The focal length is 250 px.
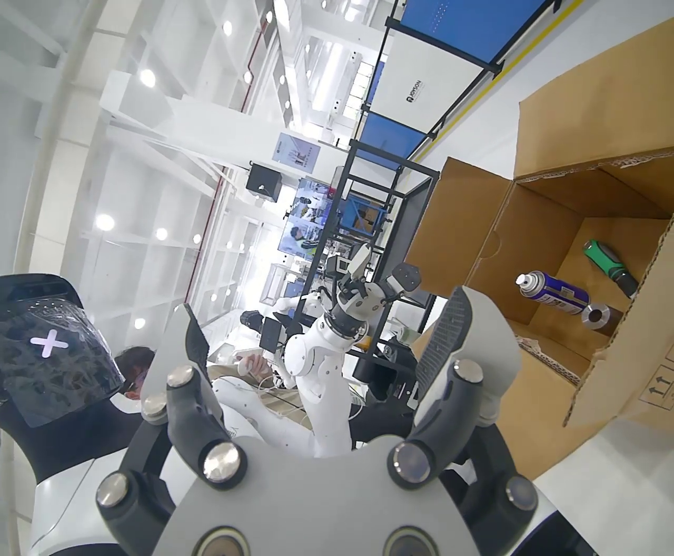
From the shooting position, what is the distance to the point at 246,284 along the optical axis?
6334 millimetres

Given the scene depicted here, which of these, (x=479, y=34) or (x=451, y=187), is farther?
(x=479, y=34)

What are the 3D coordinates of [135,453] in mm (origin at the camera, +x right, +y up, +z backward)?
(-56, -49, -73)

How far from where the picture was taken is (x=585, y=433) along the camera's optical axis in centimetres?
20.3

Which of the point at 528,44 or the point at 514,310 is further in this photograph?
the point at 528,44

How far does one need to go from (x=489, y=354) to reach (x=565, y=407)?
0.247 metres

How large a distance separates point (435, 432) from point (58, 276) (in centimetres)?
57.4

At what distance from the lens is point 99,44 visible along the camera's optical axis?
2.275 meters

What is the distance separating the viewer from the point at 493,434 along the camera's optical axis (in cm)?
7.9

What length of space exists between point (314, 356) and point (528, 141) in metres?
0.494

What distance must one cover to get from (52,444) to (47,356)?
111 millimetres

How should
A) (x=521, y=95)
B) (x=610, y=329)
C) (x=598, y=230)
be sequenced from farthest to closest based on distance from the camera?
1. (x=521, y=95)
2. (x=598, y=230)
3. (x=610, y=329)

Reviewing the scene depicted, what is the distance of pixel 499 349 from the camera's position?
0.078 metres

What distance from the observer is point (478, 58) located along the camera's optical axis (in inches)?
88.13

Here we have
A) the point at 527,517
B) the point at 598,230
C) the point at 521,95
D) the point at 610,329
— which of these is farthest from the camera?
the point at 521,95

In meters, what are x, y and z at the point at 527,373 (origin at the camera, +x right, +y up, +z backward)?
(0.225, -0.099, -0.282)

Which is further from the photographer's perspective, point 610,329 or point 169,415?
point 610,329

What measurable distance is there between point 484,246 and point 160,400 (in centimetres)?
51.1

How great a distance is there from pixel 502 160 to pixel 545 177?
196.7 cm

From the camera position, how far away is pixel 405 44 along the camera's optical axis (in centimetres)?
237.6

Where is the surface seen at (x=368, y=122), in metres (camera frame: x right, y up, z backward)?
(0.635, 2.597, -3.956)

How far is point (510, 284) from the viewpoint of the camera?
462 millimetres

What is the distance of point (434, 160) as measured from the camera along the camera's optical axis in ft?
10.853
